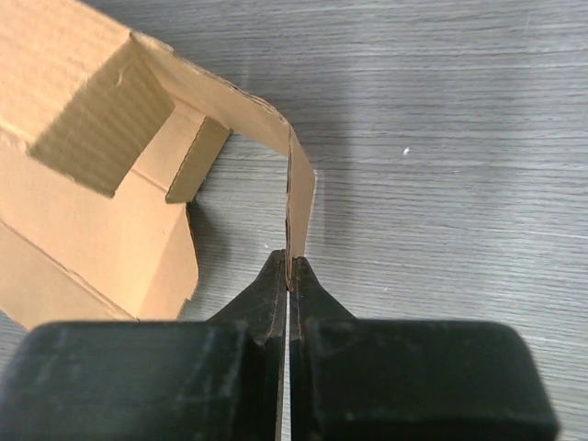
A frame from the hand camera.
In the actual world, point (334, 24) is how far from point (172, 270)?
Point (172, 270) lies at a distance from point (334, 24) of about 0.166m.
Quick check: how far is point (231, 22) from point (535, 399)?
A string stretched from point (231, 22) to point (535, 399) would measure 0.211m.
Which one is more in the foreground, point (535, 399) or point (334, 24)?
Of point (535, 399) and point (334, 24), the lower depth value goes to point (535, 399).
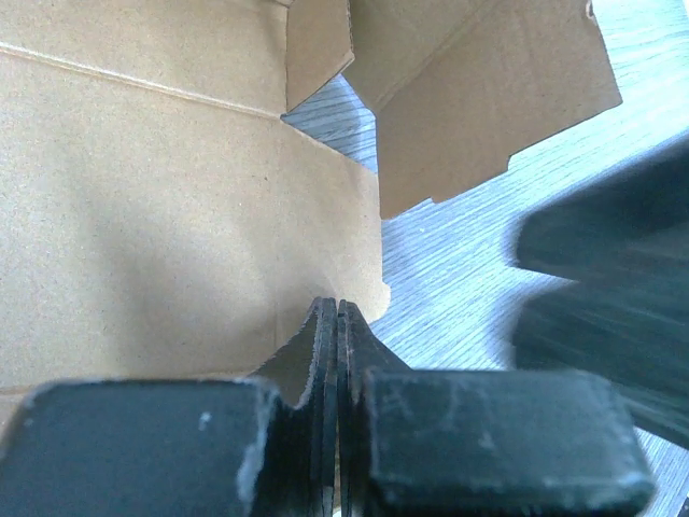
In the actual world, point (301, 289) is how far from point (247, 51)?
Point (247, 51) lies at a distance from point (301, 289) of about 0.089m.
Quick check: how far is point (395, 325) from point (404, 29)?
A string stretched from point (395, 325) to point (404, 29) would measure 0.109m.
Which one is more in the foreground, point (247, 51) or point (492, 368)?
Of point (247, 51) and point (492, 368), the lower depth value goes to point (247, 51).
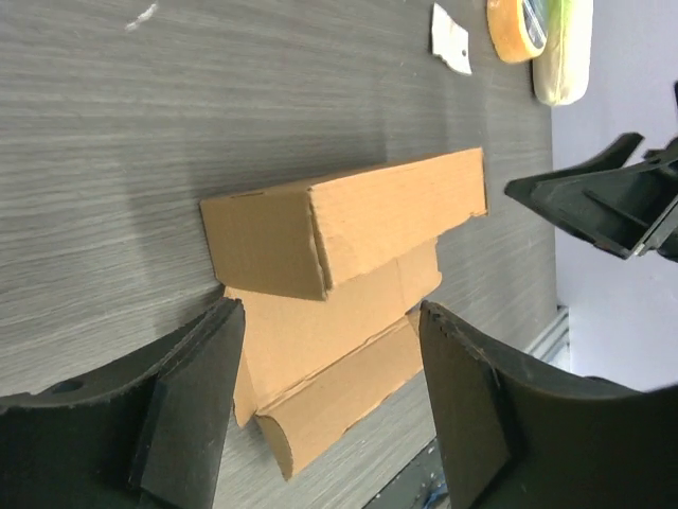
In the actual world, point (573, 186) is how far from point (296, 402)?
Point (296, 402) lies at a distance from point (573, 186) of about 0.251m.
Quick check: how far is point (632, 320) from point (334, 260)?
A string stretched from point (632, 320) to point (334, 260) would measure 0.746m.
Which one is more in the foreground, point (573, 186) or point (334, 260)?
Of point (573, 186) and point (334, 260), the lower depth value goes to point (334, 260).
